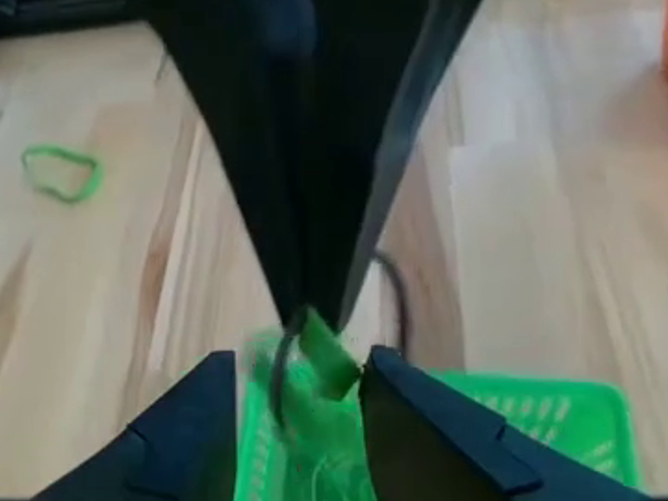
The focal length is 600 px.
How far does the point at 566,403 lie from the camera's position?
0.259 m

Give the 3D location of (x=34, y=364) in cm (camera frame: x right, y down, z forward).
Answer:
(-18.0, 6.8, 33.9)

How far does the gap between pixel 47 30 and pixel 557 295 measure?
483 millimetres

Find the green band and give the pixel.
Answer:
[320, 355]

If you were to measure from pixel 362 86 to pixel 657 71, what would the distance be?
0.400 m

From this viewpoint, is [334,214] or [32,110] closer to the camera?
[334,214]

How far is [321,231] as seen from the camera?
0.347ft

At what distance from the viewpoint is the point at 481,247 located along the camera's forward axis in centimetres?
36.1

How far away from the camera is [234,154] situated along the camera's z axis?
0.339 feet

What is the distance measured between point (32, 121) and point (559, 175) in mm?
391

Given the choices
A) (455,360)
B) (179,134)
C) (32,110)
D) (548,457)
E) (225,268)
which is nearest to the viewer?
(548,457)

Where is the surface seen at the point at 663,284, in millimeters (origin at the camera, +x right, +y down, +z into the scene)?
(169, 18, 338)

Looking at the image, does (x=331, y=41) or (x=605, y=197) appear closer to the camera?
(x=331, y=41)

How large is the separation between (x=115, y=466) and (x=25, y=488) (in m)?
0.296

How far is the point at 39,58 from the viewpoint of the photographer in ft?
1.676

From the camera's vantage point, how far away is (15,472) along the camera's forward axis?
303 millimetres

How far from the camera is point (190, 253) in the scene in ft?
1.233

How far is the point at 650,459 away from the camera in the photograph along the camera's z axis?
0.289 m
